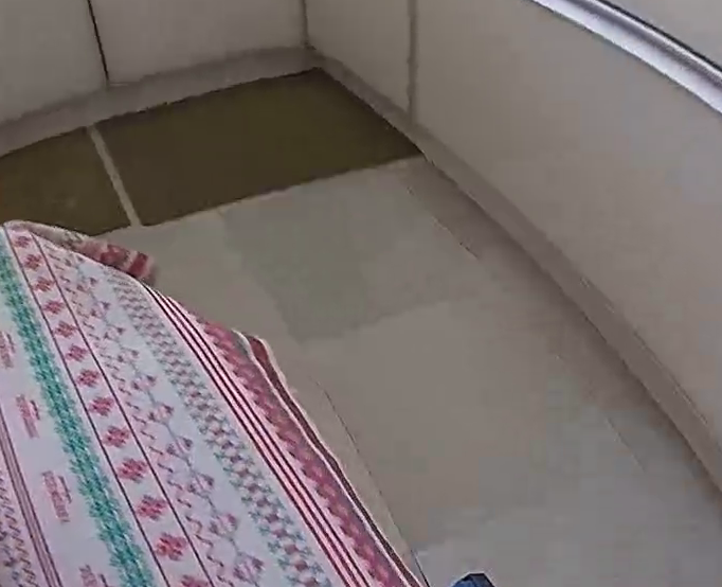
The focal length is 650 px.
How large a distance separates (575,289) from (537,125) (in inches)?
8.72

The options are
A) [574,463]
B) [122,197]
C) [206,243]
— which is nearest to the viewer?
[574,463]

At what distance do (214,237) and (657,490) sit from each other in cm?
68.6

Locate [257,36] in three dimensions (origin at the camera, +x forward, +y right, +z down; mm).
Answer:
(1235, -179, -520)

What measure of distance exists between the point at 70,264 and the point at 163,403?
0.174 m

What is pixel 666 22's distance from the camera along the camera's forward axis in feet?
1.750

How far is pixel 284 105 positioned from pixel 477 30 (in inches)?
20.84

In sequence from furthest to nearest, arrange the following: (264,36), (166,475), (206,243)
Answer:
1. (264,36)
2. (206,243)
3. (166,475)

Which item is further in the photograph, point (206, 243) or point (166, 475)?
point (206, 243)

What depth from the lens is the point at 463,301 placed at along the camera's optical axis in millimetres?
866

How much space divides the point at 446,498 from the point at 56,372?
41.5 centimetres

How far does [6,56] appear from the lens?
3.262 ft

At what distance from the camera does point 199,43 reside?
1185mm

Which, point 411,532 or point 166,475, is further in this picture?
point 411,532

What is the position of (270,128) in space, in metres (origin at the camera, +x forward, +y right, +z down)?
(1.176, -0.155, -0.306)

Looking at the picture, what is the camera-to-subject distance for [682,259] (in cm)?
62.0

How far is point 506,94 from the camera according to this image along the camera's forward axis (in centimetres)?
80.3

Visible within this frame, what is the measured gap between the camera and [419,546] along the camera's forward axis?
2.000 ft

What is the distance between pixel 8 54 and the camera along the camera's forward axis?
3.262ft

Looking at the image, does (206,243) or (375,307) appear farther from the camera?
(206,243)

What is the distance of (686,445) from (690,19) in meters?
0.478

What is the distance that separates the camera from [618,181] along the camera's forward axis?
677mm

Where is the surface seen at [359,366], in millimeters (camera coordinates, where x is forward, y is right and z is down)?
(774, -2, 85)
